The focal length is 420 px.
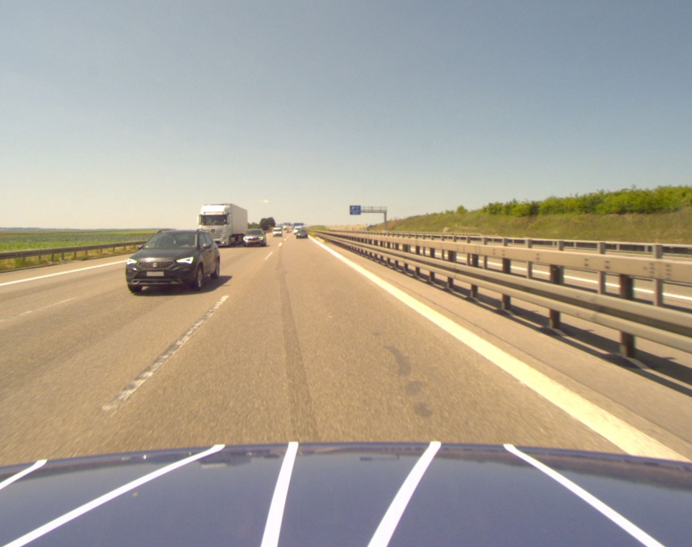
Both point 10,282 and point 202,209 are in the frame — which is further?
point 202,209

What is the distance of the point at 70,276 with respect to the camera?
49.4ft

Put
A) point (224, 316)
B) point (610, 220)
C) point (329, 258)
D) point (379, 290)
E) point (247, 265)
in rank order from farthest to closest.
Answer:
point (610, 220) > point (329, 258) > point (247, 265) > point (379, 290) > point (224, 316)

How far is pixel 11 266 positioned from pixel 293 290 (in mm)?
14935

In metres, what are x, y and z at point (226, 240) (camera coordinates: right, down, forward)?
(-10.66, -2.89, 35.44)

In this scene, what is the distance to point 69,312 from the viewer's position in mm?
8421

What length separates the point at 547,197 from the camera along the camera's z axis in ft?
213

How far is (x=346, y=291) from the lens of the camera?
11.1 m

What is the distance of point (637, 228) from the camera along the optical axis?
1574 inches

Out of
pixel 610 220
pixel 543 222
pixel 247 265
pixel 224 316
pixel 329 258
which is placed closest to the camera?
pixel 224 316

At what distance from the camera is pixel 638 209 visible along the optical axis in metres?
43.1

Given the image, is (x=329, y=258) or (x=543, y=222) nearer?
(x=329, y=258)

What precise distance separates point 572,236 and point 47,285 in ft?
154

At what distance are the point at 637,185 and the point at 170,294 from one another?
4673cm

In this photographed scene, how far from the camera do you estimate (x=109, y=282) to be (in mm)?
13403

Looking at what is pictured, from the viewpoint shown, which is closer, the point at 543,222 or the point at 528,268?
the point at 528,268

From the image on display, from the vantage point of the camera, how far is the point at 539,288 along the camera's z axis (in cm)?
1173

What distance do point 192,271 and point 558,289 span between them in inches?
344

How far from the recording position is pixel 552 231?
5162cm

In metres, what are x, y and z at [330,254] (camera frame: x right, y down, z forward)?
(-1.14, -1.20, 25.46)

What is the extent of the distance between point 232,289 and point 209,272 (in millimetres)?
863

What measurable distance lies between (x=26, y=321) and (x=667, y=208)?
46.9m

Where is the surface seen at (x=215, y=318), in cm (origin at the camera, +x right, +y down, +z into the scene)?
(-253, 84, 779)
